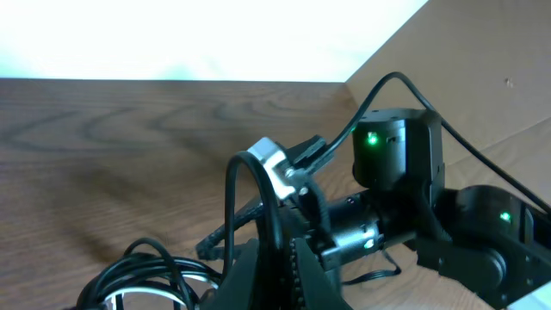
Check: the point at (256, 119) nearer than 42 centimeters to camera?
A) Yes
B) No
B)
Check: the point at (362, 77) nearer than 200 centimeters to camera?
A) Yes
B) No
A)
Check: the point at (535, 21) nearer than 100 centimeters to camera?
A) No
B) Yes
B)
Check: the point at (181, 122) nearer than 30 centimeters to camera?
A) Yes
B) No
B)
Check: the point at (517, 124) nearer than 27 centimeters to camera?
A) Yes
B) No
B)
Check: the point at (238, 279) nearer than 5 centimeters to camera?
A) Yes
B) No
B)
